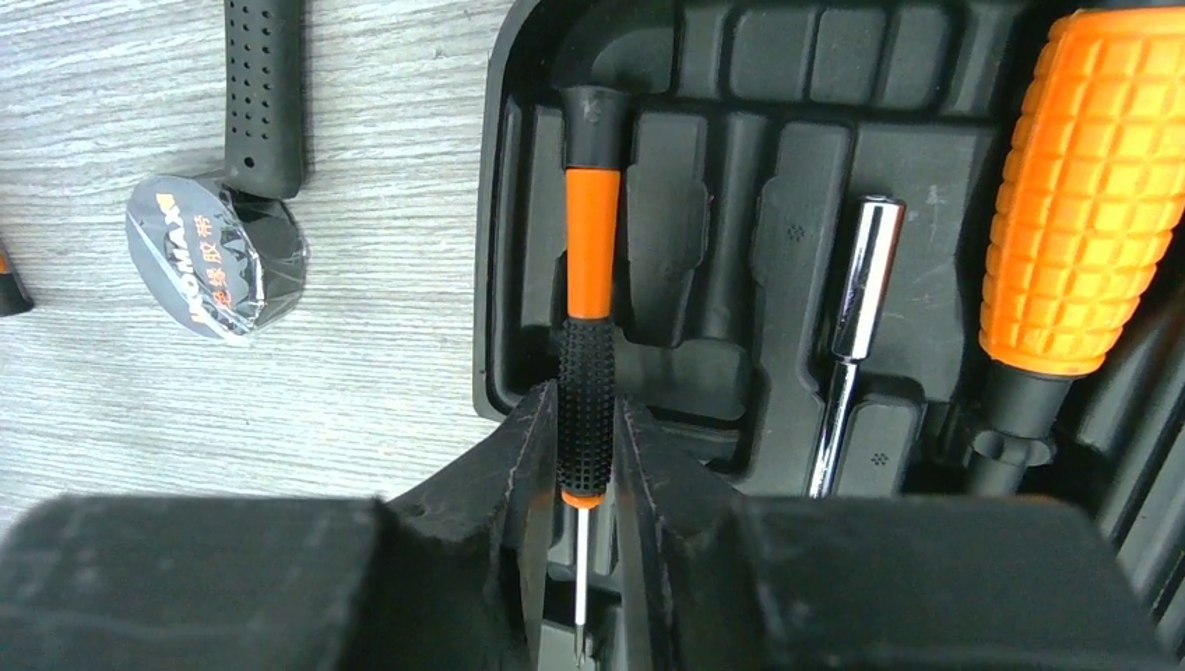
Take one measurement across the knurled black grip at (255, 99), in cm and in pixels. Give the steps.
Physical size: about 2.0 cm
Opposite edges: (227, 99), (302, 99)
Size in pixels = 302 - 227 = 75 px
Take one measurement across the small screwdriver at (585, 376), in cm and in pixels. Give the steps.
Physical size: about 1.3 cm
Opposite edges: (560, 376), (614, 376)
Size in pixels = 614 - 560 = 54 px
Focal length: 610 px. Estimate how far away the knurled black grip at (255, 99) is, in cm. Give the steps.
Depth = focal length * physical size / size in pixels = 610 * 2.0 / 75 = 16.3 cm
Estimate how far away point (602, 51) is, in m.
0.133
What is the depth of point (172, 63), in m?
0.184
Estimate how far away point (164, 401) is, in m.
0.244
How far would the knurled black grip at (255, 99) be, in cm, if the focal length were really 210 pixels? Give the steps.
Depth = focal length * physical size / size in pixels = 210 * 2.0 / 75 = 5.6 cm
